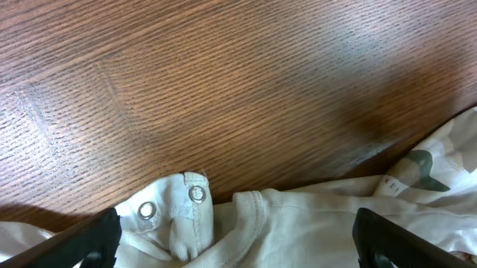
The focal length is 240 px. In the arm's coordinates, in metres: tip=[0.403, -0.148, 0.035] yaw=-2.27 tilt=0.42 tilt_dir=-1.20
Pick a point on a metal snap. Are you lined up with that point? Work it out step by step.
Metal snap: pixel (197, 194)
Spot straight below the gripper: (220, 185)
Error right in the picture ≈ -0.013 m
Error up in the picture ≈ -0.002 m
Picture right, in the arm's axes = (cos(yaw), sin(yaw)) = (cos(-2.27), sin(-2.27)) = (-0.644, -0.765)
Picture up, in the arm's axes = (-sin(yaw), cos(yaw)) = (0.765, -0.644)
Move = error right · picture right + error up · picture up = -0.013 · (-0.644, -0.765) + (-0.002) · (0.765, -0.644) = (0.007, 0.011) m
Goal = tip + move = (0.403, -0.148) + (0.007, 0.011) = (0.410, -0.137) m
Length of the move = √(0.007² + 0.011²) = 0.013 m
Lined up (within 0.02 m)? 0.013 < 0.02, so yes
